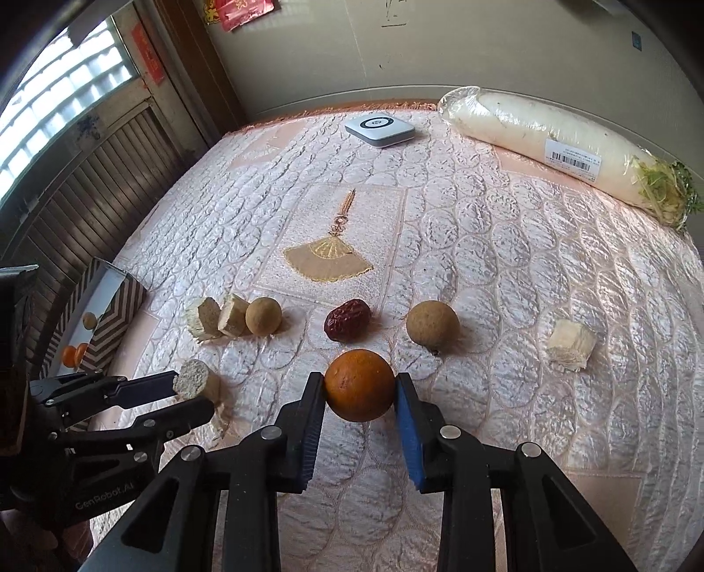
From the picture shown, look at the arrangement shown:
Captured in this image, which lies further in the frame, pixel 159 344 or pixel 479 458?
pixel 159 344

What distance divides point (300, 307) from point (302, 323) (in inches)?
0.52

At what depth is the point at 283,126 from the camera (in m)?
0.39

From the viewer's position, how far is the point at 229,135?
472 mm

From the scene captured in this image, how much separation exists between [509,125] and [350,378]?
0.27 metres

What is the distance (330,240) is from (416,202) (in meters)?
0.08

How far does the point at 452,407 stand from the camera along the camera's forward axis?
0.417 feet

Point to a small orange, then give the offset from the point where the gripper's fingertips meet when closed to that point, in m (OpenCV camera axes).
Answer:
(359,385), offset (0.001, -0.008, -0.024)

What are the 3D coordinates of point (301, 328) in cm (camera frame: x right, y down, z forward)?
(-3.4, 1.0, 17.2)

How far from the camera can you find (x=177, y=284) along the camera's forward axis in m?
0.23

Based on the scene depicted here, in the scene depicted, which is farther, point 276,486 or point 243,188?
point 243,188

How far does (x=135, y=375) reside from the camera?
0.18 meters

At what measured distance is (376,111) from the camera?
1.116ft

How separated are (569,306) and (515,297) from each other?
4.1cm

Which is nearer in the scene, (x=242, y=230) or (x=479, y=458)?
(x=479, y=458)

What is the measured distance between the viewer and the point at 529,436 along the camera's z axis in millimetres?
108

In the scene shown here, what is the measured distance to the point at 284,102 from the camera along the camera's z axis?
1.783ft

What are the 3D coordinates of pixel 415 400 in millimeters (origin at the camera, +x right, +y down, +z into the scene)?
(23, 33, 98)
